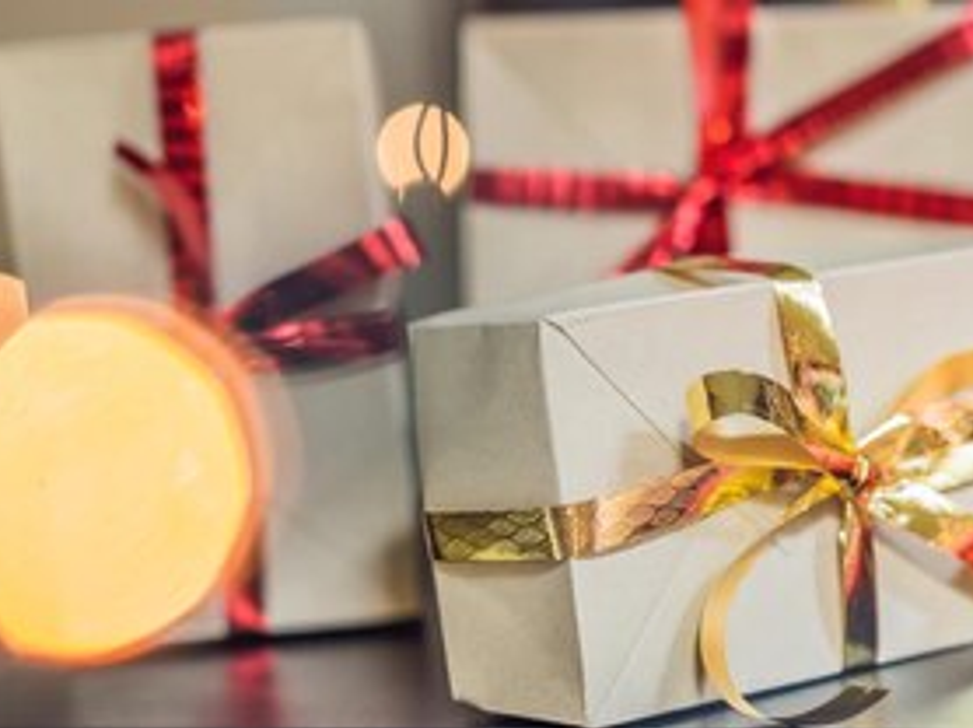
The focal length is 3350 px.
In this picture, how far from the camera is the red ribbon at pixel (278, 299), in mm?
1060
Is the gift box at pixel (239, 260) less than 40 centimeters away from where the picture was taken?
Nope.
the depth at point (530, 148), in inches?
45.2
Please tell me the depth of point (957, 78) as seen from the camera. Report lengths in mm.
1171
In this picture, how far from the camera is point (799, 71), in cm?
116.5
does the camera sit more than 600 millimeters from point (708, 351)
Yep.
